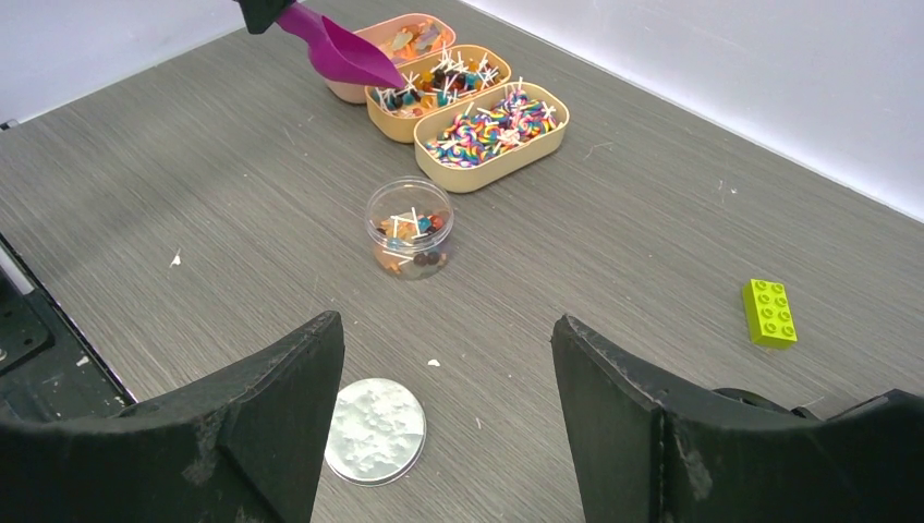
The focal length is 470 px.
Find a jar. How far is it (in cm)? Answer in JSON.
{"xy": [409, 209], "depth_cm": 48.7}
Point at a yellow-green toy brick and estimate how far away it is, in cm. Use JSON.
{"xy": [768, 313], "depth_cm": 44.2}
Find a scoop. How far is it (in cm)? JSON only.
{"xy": [348, 60], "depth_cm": 46.1}
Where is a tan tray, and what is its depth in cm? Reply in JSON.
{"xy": [457, 179], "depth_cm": 51.1}
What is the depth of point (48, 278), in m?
0.449
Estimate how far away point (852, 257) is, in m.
0.511
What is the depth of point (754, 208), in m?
0.548
